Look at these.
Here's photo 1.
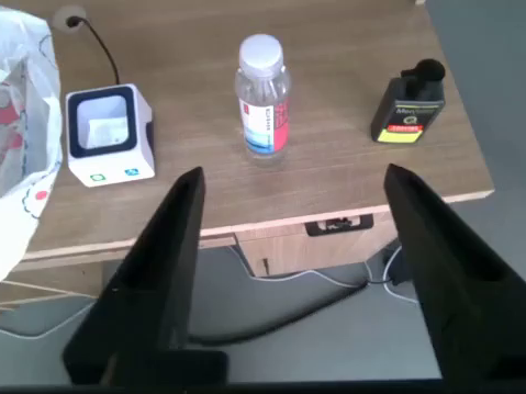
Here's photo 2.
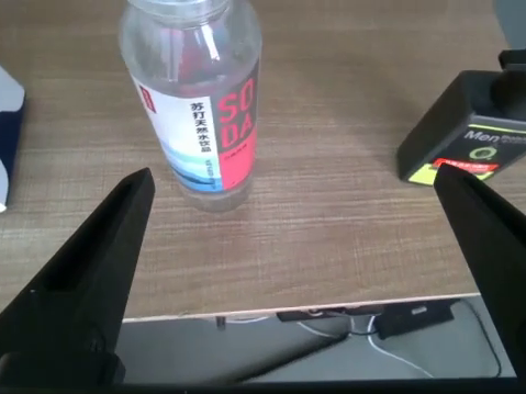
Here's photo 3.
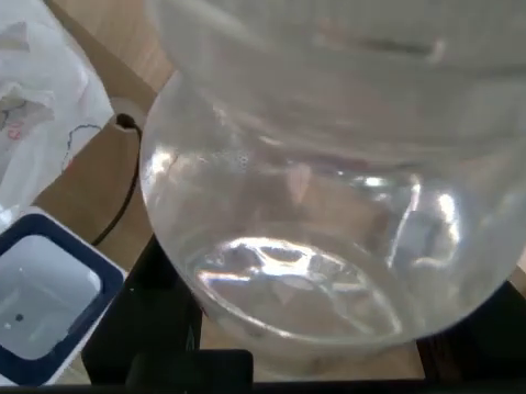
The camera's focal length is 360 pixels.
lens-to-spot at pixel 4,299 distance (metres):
0.242
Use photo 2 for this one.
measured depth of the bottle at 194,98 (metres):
0.147
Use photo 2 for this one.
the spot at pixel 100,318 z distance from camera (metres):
0.081
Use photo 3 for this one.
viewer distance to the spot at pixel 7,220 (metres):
0.233
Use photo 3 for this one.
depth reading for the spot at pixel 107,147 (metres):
0.432
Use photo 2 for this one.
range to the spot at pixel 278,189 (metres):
0.303
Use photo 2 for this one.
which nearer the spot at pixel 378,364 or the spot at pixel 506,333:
spot at pixel 506,333
